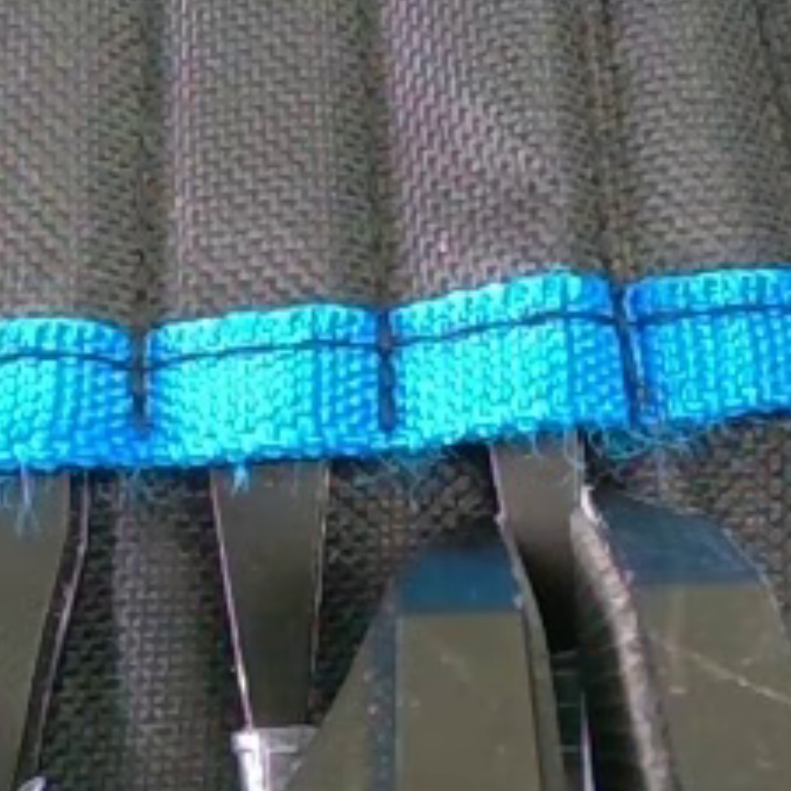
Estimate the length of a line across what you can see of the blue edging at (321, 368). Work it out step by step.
Real size: about 1.2 cm
Endpoints: (316, 307), (328, 453)
Size in pixels = sqrt((328 - 316)^2 + (453 - 307)^2) = 146 px
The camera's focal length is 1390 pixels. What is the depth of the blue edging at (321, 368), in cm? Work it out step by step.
Distance from the camera = focal length * real size / size in pixels = 1390 * 1.2 / 146 = 11.4 cm
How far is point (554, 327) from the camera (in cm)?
10.5
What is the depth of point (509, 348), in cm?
10.6
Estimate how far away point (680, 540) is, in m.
0.09
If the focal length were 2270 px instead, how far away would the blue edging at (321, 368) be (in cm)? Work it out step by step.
Distance from the camera = focal length * real size / size in pixels = 2270 * 1.2 / 146 = 18.7 cm
